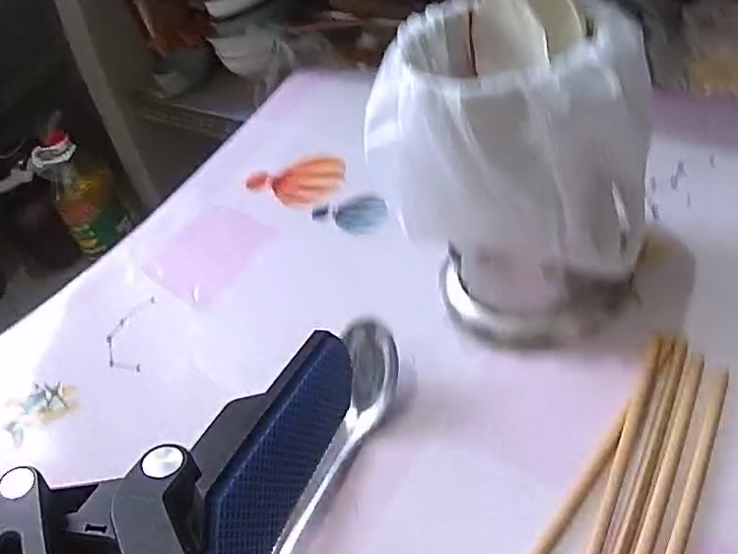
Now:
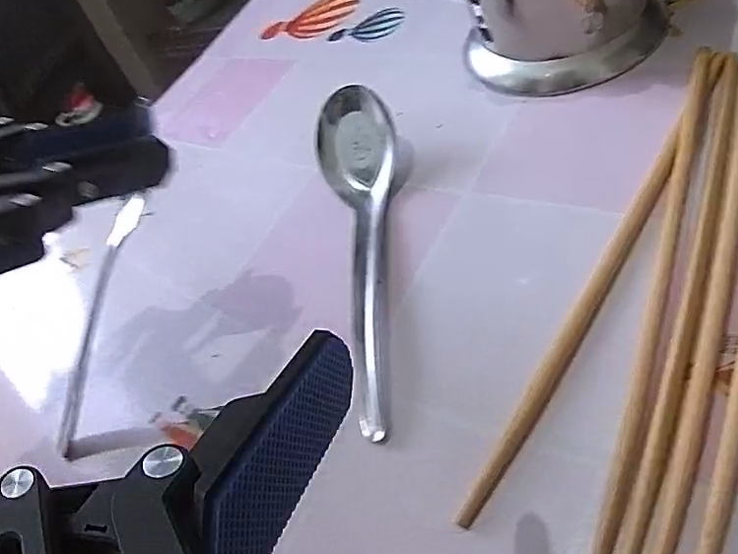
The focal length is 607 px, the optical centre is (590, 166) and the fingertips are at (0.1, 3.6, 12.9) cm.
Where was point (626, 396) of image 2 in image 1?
out of view
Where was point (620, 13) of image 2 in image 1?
[586, 287]
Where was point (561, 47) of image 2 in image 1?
[528, 307]
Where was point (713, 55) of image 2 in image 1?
[665, 340]
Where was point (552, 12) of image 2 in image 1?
[524, 280]
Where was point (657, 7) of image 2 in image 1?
[621, 283]
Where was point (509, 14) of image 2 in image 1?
[486, 272]
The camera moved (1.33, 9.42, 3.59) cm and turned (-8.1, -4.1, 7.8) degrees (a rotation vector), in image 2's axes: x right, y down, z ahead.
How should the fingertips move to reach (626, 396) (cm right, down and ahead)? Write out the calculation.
Same point in image 1: out of view, so can't triangulate
Depth by eye: about 18.5 cm
Right of the camera: about 1.1 cm
Down from the camera: about 7.4 cm
From the fingertips = (right, down, depth) - fingertips = (1.1, 7.4, 18.5) - (0.1, 3.6, 12.9) = (1.0, 3.8, 5.6) cm
Between the fingers? no
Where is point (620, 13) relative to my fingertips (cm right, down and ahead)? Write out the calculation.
Same point in image 1: (586, 287)
Lens distortion: small
Without the rotation = (586, 287) rotated by (8.1, 4.1, -7.8) degrees = (640, 197)
Shift in y = 197 - 13 = 184 px
Pixels from centre = 197 - 166 = 31 px
Depth = (focal length * move down - pixels from centre * move ahead) / shift = (607 * 9.42 - 31 * 3.59) / 184 = (5717.94 - 111.29) / 184 = 5606.65 / 184 = 30.5 cm
Right of the camera = (x - centre x) * depth / focal length = (620 - 590) * 30.5 / 607 = 1.5 cm
Down from the camera = (y - centre y) * depth / focal length = (13 - 166) * 30.5 / 607 = -7.7 cm
From the fingertips = (right, down, depth) - fingertips = (1.5, -7.7, 30.5) - (0.1, 3.6, 12.9) = (1.4, -11.3, 17.6) cm
Between the fingers? no
